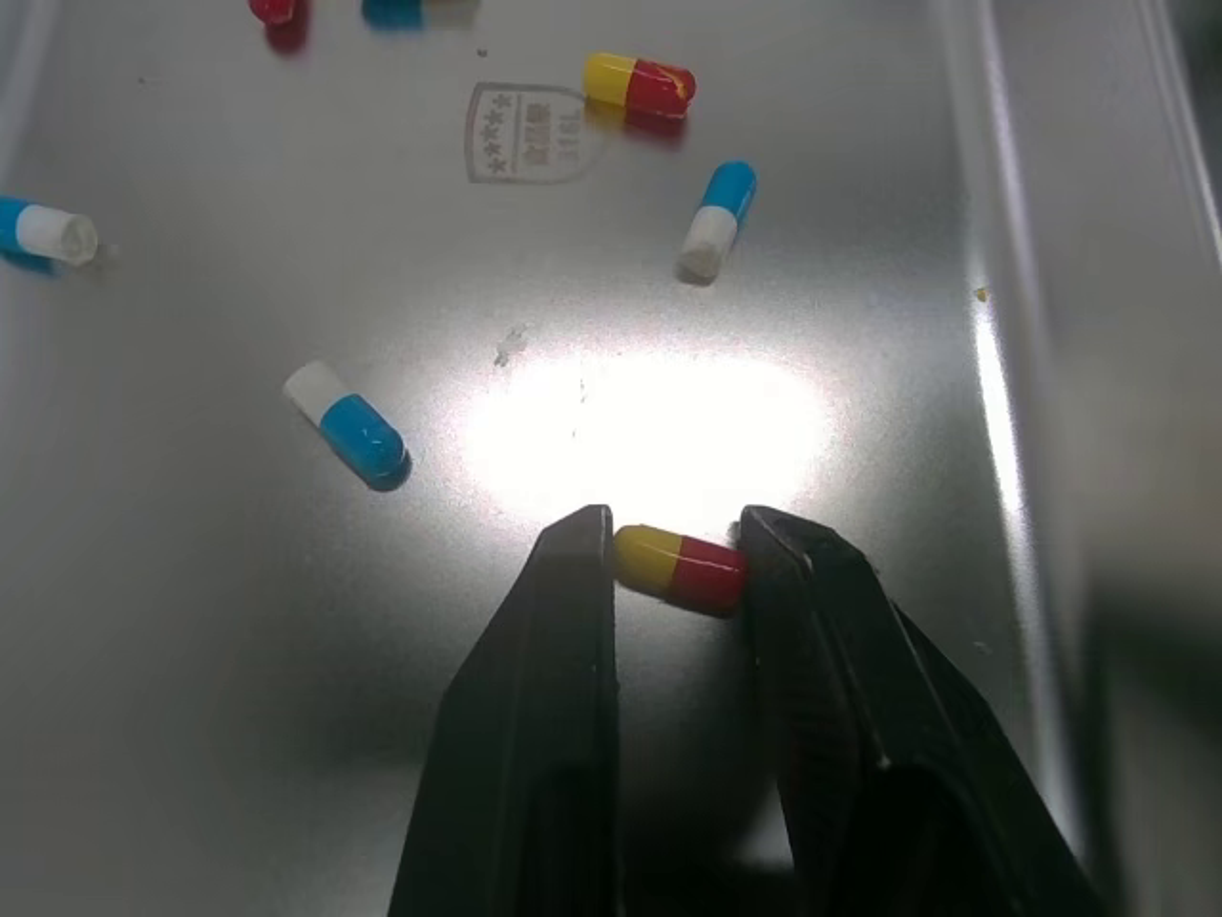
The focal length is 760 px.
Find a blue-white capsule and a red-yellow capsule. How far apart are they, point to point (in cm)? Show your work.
Blue-white capsule: pixel (346, 419), depth: about 10.5 cm
Red-yellow capsule: pixel (697, 574), depth: about 9.9 cm
Offset across the image: about 5.3 cm
Depth offset = 10.5 - 9.9 = 0.6 cm
Distance = sqrt(offset across the image^2 + depth offset^2) = sqrt(5.3^2 + 0.6^2) = 5.3 cm
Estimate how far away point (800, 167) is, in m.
0.124
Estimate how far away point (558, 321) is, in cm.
11.7
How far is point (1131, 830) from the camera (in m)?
0.093
